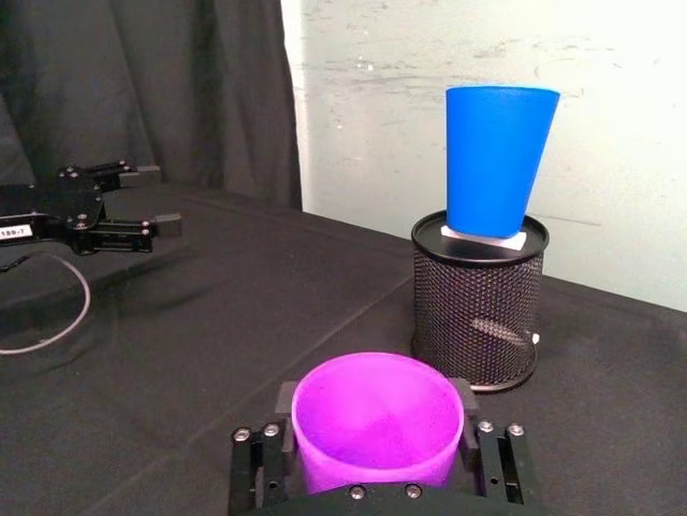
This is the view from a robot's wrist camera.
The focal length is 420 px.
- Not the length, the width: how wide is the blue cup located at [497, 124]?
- 50 millimeters.
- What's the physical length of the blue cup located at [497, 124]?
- 83 millimeters.
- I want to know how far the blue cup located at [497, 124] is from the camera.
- 223 millimeters.
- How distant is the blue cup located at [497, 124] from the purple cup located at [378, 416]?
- 160 millimeters.
